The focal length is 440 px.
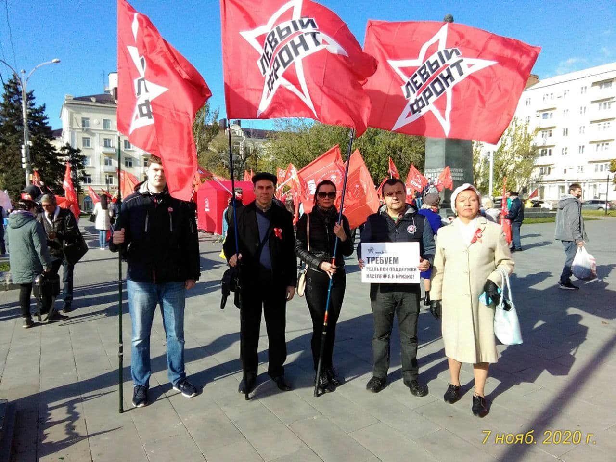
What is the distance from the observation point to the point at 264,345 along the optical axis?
546cm

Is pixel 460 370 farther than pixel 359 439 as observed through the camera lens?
Yes

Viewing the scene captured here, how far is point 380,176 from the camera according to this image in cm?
3512

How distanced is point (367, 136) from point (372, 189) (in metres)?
26.8

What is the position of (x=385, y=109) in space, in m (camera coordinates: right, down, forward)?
(0.76, -1.20, 4.30)

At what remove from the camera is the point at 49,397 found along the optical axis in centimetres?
405

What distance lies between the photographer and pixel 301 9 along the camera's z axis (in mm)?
3660

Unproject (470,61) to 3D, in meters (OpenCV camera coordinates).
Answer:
(1.56, -1.62, 4.16)

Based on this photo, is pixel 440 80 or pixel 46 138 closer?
pixel 440 80

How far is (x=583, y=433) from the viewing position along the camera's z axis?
3.31m

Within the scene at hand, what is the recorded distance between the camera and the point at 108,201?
1510 cm

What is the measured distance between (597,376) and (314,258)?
311 cm

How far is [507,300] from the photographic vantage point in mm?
3613

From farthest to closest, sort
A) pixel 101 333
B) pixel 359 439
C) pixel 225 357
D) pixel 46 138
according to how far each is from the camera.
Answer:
pixel 46 138 → pixel 101 333 → pixel 225 357 → pixel 359 439

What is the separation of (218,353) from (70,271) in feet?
12.0

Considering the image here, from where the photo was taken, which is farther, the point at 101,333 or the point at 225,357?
the point at 101,333

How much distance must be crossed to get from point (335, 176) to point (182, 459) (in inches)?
293

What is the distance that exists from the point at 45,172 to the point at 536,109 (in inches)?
2760

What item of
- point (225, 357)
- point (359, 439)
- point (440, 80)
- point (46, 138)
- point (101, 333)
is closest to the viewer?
point (359, 439)

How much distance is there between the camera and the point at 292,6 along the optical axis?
3.66 m

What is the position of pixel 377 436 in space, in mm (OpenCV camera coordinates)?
(527, 1560, 3299)

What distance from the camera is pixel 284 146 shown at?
36219mm

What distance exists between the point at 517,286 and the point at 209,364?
660cm
